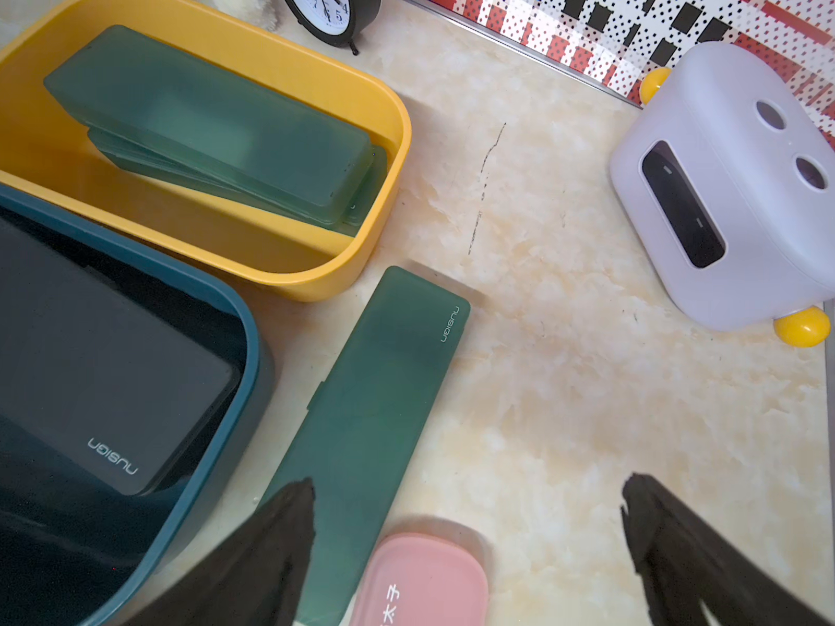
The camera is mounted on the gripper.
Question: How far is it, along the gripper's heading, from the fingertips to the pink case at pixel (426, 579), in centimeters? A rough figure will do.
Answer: Approx. 6 centimeters.

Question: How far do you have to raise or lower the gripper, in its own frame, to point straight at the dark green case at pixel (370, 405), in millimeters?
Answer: For the arm to point straight at the dark green case at pixel (370, 405), its up/down shift in the gripper's frame is 68 millimeters down.

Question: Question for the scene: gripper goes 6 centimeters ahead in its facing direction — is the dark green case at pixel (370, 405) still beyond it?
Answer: yep

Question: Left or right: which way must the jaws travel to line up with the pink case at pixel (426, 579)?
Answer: Looks like left.

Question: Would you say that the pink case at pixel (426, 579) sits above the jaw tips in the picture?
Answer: Nope.

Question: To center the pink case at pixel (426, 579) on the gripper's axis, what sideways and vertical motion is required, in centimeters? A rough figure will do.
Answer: Aligning the claw with the pink case at pixel (426, 579) in gripper coordinates takes 3 centimeters to the left and 15 centimeters down.

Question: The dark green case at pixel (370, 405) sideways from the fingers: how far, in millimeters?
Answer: For the dark green case at pixel (370, 405): 64 millimeters to the left.

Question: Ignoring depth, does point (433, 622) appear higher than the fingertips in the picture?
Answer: Nope.

